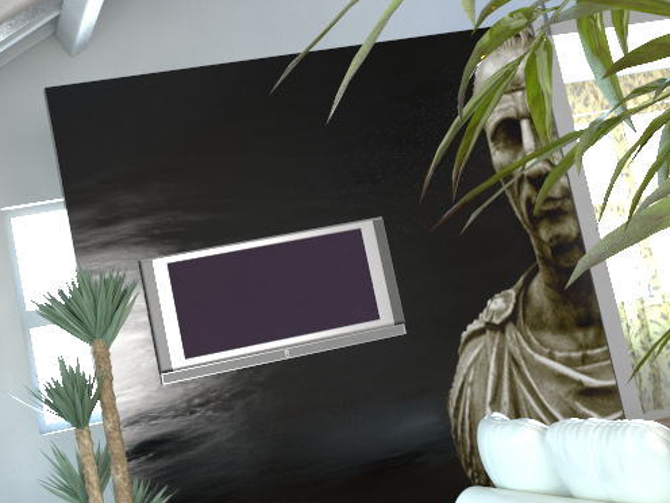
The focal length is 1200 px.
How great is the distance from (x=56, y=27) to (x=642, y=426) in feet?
20.0

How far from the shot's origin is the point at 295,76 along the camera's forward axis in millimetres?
6516

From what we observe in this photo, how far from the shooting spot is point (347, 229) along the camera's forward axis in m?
6.44

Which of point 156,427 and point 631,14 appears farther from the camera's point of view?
point 631,14

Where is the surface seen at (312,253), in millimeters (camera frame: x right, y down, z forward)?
(-120, 9, 6374)

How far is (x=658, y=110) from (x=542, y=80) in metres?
14.1

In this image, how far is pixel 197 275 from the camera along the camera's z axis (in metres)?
6.17

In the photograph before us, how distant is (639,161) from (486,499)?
11999mm

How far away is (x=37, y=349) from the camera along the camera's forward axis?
7.68 m

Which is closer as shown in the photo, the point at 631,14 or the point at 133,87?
the point at 133,87

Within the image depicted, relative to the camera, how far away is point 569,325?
6826mm

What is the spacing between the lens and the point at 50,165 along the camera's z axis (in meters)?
7.72

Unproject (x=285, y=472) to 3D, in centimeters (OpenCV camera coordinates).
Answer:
(-26, 113, 624)

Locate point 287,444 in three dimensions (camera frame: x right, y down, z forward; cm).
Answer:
(-25, 99, 626)

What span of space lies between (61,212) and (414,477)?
2986 mm

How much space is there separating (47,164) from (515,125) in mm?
3023

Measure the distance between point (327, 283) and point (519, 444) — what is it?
3513 millimetres

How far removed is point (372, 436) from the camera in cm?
640

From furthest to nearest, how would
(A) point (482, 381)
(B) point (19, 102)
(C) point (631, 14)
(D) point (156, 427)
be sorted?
(B) point (19, 102), (C) point (631, 14), (A) point (482, 381), (D) point (156, 427)

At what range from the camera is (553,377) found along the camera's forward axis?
6755mm

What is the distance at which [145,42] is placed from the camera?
8002 mm

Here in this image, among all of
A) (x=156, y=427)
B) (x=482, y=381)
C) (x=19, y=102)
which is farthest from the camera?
(x=19, y=102)
